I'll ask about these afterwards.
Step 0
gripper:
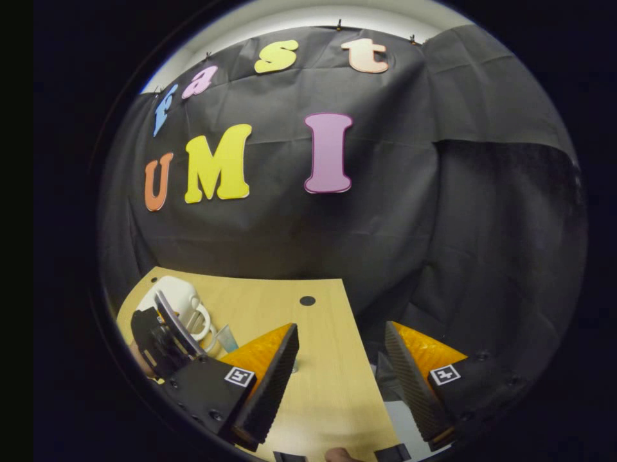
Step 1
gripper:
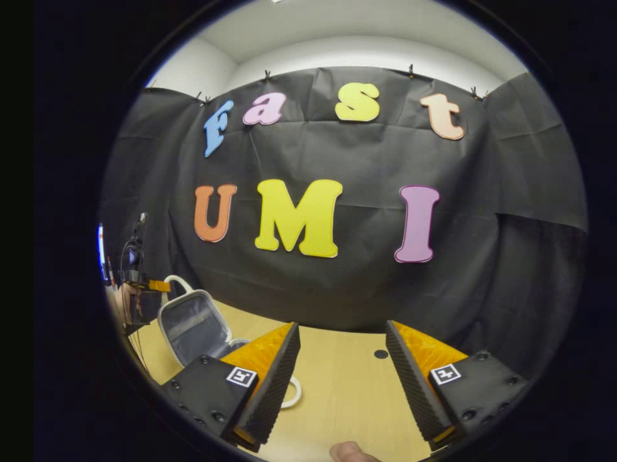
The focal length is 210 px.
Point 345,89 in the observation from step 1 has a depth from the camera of 692 mm.
